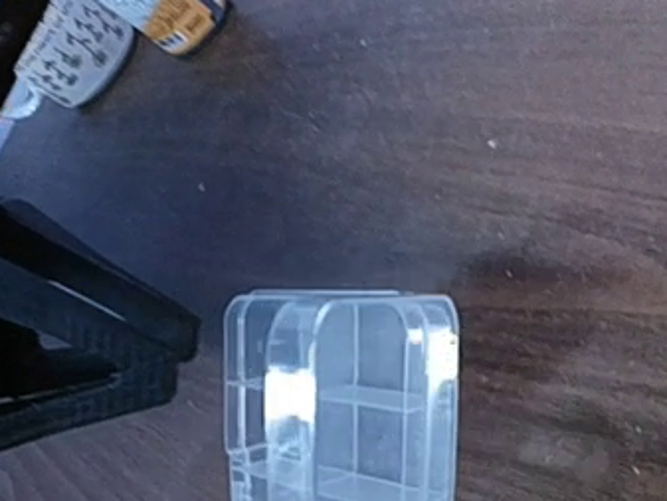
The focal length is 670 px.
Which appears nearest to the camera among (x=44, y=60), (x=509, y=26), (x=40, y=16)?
(x=40, y=16)

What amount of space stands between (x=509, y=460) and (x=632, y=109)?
12.3 cm

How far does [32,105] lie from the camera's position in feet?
1.639

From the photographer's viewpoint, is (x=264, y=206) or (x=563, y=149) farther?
(x=264, y=206)

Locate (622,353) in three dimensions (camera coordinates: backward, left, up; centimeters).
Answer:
(-18.0, -8.3, -2.8)

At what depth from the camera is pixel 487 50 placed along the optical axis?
26.4 centimetres

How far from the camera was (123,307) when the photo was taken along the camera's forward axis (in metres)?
0.197

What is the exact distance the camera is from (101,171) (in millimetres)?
426

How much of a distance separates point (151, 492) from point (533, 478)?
0.167m

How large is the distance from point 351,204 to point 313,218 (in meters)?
0.019

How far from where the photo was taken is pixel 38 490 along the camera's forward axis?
31.9 cm

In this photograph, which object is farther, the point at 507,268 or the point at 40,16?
the point at 507,268

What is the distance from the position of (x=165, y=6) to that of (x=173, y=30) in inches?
0.73

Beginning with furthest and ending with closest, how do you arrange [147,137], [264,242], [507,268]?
[147,137] > [264,242] > [507,268]

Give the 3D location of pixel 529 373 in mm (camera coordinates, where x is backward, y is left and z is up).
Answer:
(-195, -60, -36)

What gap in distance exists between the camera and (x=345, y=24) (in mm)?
330

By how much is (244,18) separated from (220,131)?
0.090 metres

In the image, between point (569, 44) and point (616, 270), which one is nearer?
point (616, 270)

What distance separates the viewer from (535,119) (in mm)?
234

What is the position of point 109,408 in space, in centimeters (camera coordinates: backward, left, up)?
(-16.4, 5.8, -4.1)

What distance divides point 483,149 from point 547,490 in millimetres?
124

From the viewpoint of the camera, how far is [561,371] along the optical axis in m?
0.189

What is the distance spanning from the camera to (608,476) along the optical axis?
0.166 metres
